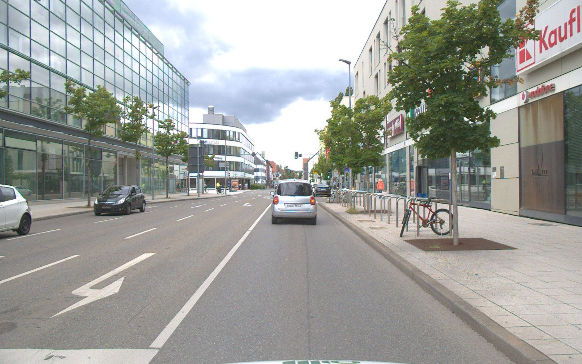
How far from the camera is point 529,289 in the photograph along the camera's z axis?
257 inches

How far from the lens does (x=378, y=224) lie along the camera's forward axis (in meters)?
16.7

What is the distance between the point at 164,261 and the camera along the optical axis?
9.57 m

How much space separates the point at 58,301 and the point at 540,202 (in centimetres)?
1523

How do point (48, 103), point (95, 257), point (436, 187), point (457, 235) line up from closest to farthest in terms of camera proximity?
point (95, 257) < point (457, 235) < point (436, 187) < point (48, 103)

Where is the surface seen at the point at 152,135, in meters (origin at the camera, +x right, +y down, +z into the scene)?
(-12.92, -3.74, 44.30)

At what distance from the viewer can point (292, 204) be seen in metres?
17.0

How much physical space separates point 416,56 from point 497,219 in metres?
8.70

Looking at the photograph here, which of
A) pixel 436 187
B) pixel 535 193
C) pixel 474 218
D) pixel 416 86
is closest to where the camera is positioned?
pixel 416 86

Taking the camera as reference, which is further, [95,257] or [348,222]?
[348,222]

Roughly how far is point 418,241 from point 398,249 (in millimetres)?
1469

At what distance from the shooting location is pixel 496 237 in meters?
12.0

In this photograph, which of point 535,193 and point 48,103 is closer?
point 535,193

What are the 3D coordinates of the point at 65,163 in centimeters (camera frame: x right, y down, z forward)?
(-1666, -109, 3534)

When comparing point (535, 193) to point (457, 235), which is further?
point (535, 193)

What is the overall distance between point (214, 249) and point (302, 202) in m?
6.22

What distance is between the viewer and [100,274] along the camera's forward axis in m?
8.34

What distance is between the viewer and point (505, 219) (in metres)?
16.8

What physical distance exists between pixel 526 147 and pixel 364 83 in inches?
1607

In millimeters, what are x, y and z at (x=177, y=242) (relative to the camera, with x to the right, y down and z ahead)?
(-3033, 1556, 12594)

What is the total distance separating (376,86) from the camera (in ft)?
165

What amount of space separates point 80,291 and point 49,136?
27.9 m

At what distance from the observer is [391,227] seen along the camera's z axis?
15282mm
